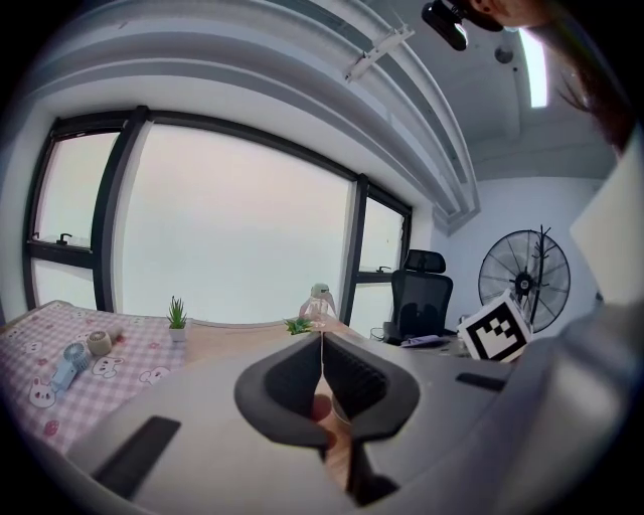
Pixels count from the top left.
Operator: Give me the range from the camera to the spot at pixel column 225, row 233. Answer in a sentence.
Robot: Looking through the camera, the spot at pixel column 225, row 233 is about 0.787 m away.
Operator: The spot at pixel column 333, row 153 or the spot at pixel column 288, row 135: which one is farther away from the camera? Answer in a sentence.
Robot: Comparing the spot at pixel column 288, row 135 and the spot at pixel column 333, row 153, the more distant object is the spot at pixel column 333, row 153.
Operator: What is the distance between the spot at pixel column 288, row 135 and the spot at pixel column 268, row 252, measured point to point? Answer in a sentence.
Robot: The distance separating the spot at pixel column 288, row 135 and the spot at pixel column 268, row 252 is roughly 0.785 m.
